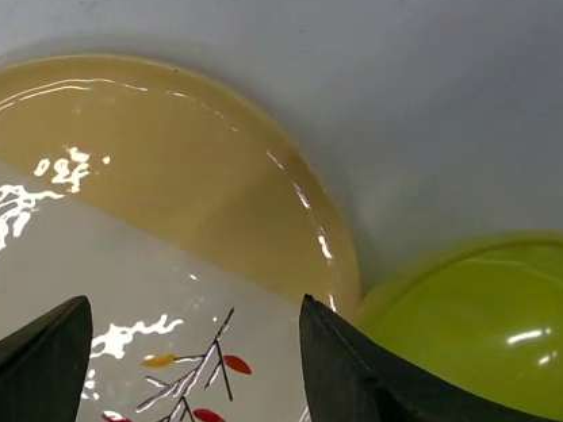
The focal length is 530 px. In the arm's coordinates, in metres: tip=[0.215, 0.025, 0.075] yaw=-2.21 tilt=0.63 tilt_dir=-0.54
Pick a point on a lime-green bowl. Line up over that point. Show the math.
Lime-green bowl: pixel (521, 318)
Going straight down, the gripper lands at: (211, 255)
Offset right in the image ≈ 0.122 m
Offset up in the image ≈ -0.024 m
Image right, in the arm's axes = (cos(yaw), sin(yaw)) = (cos(-2.21), sin(-2.21)) = (-0.597, -0.803)
Image up, in the arm's axes = (-sin(yaw), cos(yaw)) = (0.803, -0.597)
Move = offset right * image right + offset up * image up = 0.122 * (-0.597, -0.803) + (-0.024) * (0.803, -0.597) = (-0.092, -0.084) m
New position = tip + move = (0.215, 0.025) + (-0.092, -0.084) = (0.123, -0.059) m
Length of the move = sqrt((-0.092)^2 + (-0.084)^2) = 0.125 m
Lined up already (within 0.02 m)? 0.125 >= 0.02, so no
